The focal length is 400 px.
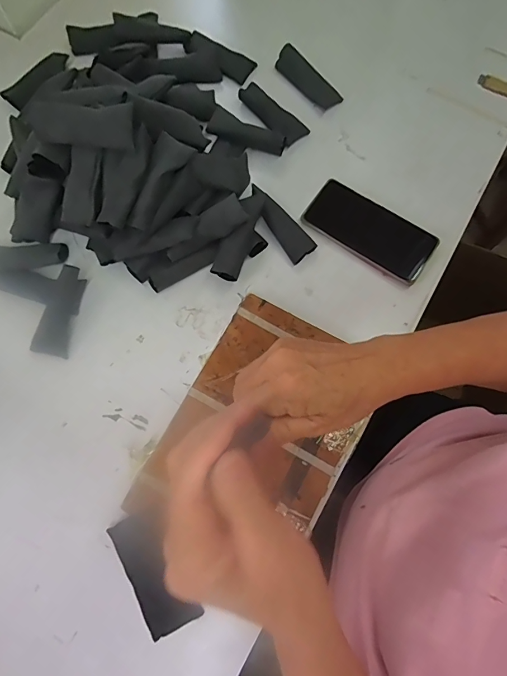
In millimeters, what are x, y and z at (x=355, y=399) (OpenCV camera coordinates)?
(67, 41, 262)

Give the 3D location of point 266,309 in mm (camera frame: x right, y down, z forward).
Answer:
(15, -33, 470)

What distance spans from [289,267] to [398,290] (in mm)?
137

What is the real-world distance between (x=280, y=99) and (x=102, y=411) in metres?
0.485

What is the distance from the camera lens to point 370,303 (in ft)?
1.583

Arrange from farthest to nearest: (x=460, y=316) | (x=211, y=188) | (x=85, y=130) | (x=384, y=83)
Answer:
(x=460, y=316) → (x=384, y=83) → (x=211, y=188) → (x=85, y=130)

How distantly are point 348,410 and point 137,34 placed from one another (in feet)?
2.020

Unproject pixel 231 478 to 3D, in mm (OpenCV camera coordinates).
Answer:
(-10, 63, 178)

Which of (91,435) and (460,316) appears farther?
(460,316)

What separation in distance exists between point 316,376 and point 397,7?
0.687 m

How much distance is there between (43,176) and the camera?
0.438 metres

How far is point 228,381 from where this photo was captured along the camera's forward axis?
0.445 metres

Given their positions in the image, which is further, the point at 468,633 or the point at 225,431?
the point at 468,633

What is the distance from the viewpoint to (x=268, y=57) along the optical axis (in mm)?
580

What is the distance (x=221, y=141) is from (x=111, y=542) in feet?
1.634

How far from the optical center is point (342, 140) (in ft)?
1.833

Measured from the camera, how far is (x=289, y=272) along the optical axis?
0.501 metres

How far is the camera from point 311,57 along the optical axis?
0.574 m

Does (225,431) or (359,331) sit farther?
(359,331)

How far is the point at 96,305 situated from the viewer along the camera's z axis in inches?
18.74

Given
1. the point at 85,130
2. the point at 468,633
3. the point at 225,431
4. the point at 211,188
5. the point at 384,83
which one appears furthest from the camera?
the point at 384,83

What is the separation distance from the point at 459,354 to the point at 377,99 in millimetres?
444

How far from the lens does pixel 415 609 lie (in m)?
0.262
